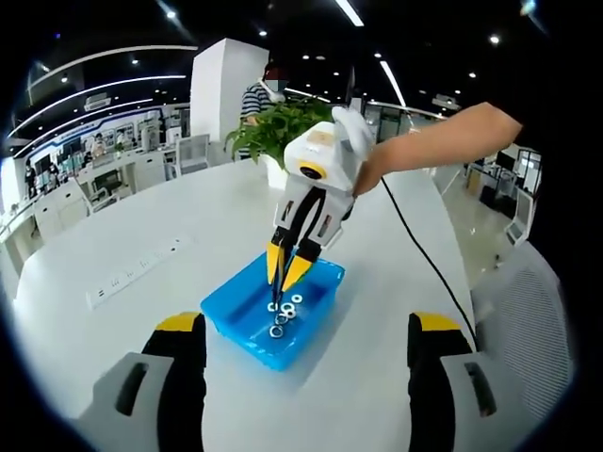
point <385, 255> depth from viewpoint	39.6 cm.
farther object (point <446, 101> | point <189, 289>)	Point <446, 101>.
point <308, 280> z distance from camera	31.4 cm.
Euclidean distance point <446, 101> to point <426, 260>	605.5 cm.
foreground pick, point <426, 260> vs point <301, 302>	Point <301, 302>.
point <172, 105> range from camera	379.3 cm.
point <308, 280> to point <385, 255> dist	18.6 cm.
